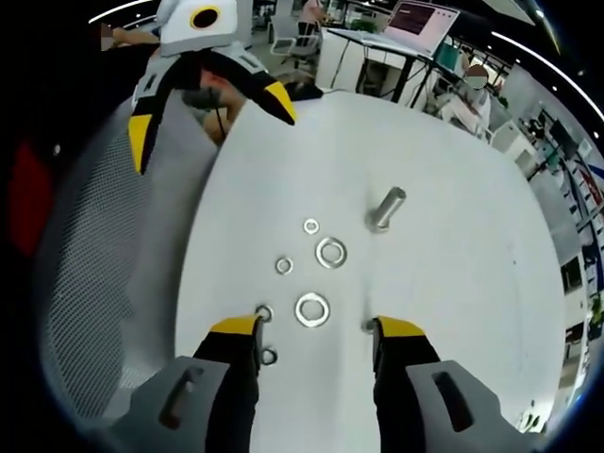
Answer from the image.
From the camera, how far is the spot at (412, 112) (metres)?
About 0.43 metres.
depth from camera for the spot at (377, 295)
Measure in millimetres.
About 200 millimetres.
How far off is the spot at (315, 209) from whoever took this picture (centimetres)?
About 24 centimetres.
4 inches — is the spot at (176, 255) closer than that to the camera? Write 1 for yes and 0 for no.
0
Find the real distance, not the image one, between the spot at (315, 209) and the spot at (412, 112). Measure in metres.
About 0.46 metres.
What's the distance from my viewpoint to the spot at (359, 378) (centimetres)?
About 16 centimetres.
